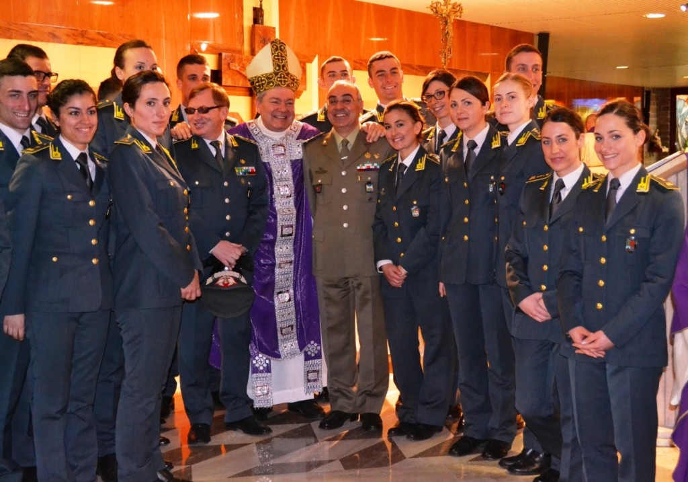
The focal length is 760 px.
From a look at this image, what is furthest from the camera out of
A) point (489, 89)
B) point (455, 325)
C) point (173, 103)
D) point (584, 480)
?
point (489, 89)

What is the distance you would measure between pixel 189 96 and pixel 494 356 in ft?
6.82

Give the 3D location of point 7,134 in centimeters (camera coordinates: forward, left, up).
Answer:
(340, 150, 47)

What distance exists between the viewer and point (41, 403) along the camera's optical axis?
3105 millimetres

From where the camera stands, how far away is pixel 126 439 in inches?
128

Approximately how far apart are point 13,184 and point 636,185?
95.8 inches

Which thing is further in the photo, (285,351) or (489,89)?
(489,89)

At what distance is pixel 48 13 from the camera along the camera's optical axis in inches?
256

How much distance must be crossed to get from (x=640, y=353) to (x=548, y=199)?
0.77 m

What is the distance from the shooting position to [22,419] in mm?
3475

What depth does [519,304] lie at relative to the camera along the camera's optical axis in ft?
10.6

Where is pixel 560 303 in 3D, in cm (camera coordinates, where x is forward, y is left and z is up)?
(298, -85, -24)

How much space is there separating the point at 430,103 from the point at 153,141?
5.34ft

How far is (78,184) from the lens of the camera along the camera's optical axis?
10.4ft

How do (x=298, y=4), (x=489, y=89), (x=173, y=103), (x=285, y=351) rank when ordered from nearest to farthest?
(x=285, y=351), (x=173, y=103), (x=298, y=4), (x=489, y=89)

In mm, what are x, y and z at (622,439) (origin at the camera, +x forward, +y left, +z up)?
(2781, -1016, -725)

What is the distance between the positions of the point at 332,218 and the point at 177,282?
115 centimetres

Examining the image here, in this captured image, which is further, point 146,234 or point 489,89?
point 489,89

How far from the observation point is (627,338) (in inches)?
108

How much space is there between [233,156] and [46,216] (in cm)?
126

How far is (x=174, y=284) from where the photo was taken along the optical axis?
10.9 feet

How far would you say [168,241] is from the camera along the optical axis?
3262 mm

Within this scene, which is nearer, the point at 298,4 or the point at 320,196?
the point at 320,196
